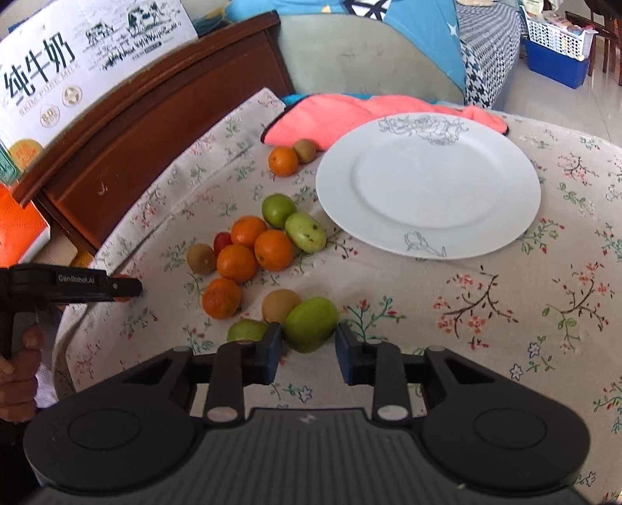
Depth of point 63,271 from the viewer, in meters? Approx. 0.147 meters
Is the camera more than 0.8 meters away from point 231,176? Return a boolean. False
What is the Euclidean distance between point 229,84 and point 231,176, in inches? Approx. 7.2 inches
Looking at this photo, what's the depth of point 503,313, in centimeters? Approx. 15.0 centimeters
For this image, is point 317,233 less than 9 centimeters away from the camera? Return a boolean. False
